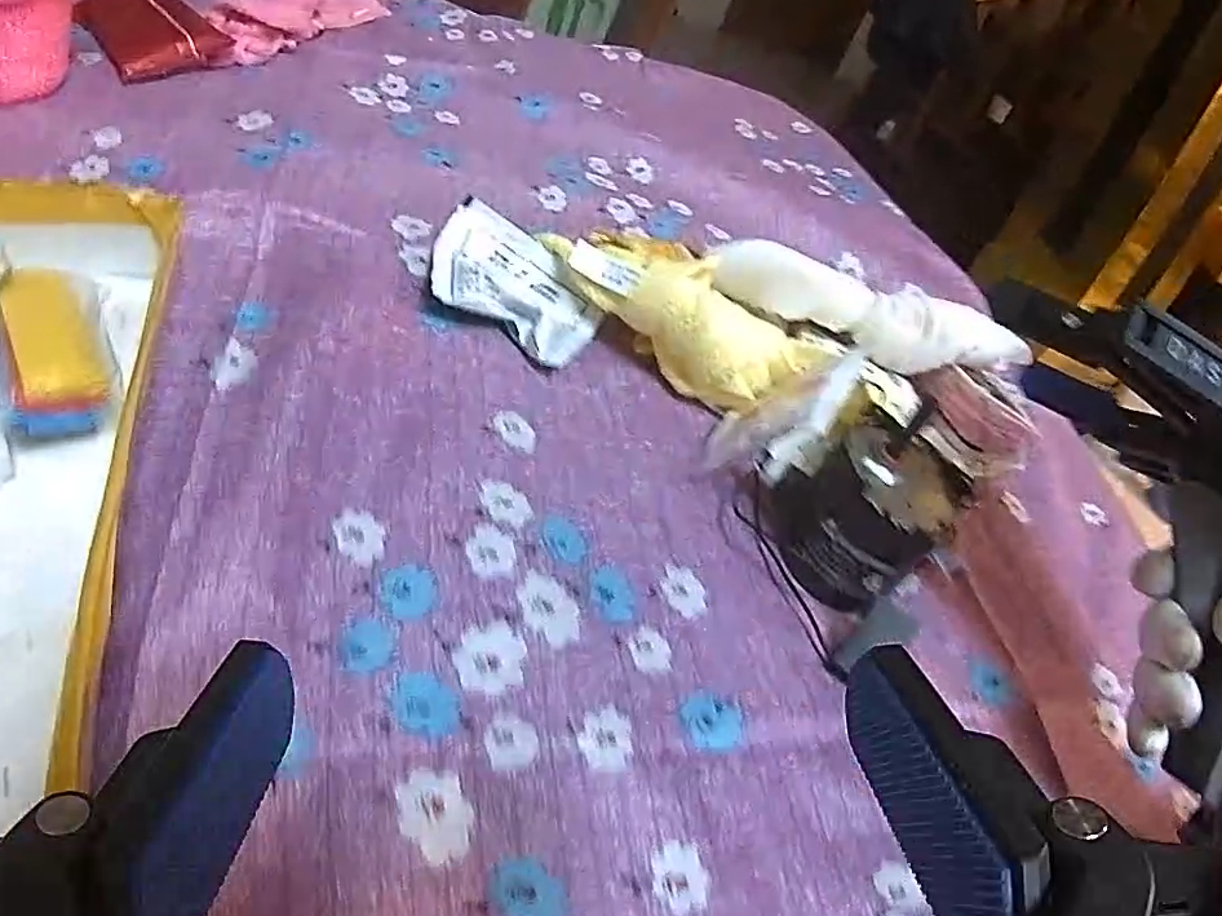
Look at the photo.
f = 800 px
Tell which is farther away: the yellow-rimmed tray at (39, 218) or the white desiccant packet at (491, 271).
The white desiccant packet
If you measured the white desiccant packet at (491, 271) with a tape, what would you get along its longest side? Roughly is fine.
Approximately 3 inches
